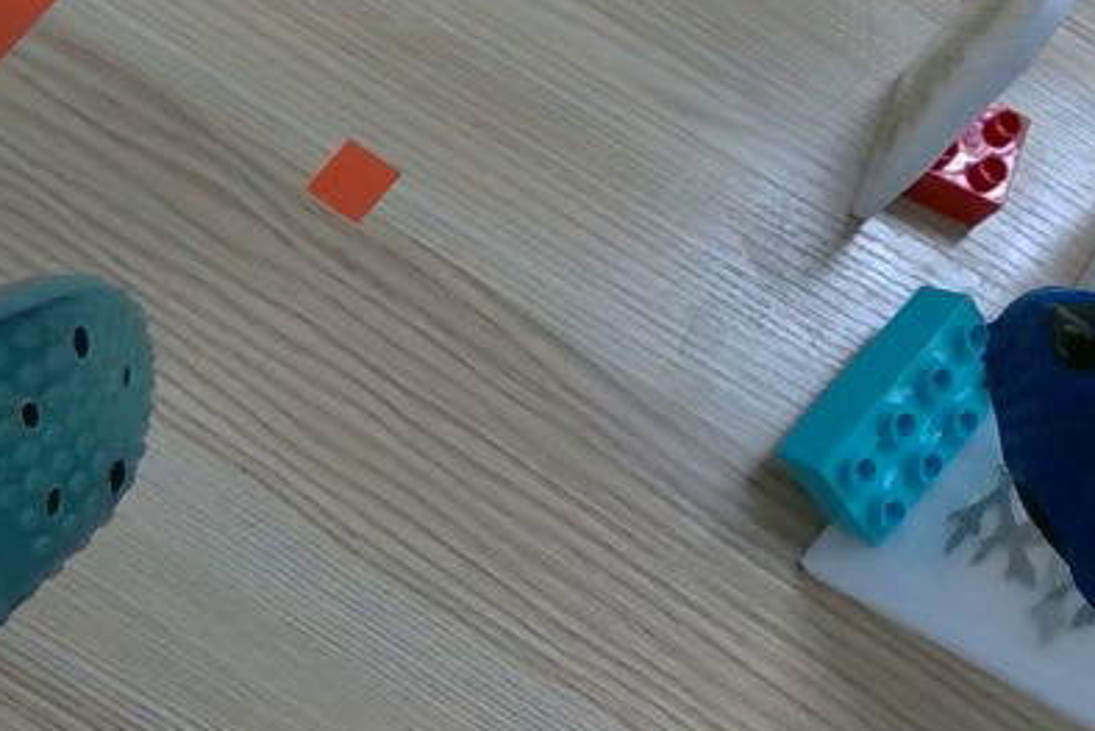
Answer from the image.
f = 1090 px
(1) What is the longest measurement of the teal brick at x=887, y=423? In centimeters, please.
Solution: 6.8 centimeters
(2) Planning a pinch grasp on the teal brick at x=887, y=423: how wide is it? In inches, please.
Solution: 1.5 inches
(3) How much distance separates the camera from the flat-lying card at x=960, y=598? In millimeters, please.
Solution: 263 millimeters
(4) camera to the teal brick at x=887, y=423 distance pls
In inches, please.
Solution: 11.2 inches
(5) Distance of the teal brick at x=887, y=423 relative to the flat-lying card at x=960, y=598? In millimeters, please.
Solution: 47 millimeters
